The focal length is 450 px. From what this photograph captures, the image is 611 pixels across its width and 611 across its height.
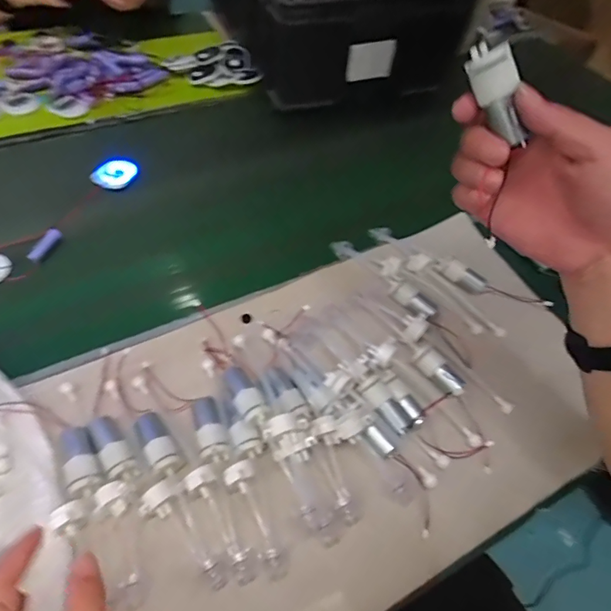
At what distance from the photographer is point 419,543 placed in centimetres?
40.6

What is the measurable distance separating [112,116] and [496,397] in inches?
27.85

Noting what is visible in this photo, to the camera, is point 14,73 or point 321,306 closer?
point 321,306

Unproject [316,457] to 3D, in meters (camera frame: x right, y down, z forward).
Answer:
(0.011, 0.143, 0.428)

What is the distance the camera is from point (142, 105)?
29.95 inches

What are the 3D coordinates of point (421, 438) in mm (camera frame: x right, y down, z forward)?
(117, 134, 456)

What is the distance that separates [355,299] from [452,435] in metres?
0.18

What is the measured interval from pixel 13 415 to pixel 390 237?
46.7cm

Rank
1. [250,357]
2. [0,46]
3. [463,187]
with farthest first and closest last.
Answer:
[0,46] → [250,357] → [463,187]

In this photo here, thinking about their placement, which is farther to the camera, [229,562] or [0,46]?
[0,46]

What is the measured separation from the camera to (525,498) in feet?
1.46

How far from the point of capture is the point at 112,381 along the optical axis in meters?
0.45

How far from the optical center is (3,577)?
26.1cm

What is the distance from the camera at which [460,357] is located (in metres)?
0.51

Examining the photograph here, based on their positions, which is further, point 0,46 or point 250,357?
point 0,46

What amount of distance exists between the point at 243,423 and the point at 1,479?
217 millimetres

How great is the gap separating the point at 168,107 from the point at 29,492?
625 mm

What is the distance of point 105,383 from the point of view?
452 millimetres

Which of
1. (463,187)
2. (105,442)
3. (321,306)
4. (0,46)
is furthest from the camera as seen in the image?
(0,46)

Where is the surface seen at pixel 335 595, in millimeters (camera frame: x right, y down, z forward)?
(25, 241, 376)

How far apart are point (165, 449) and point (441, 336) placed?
0.32m

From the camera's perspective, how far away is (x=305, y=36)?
783 mm

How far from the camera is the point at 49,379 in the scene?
45.5 cm
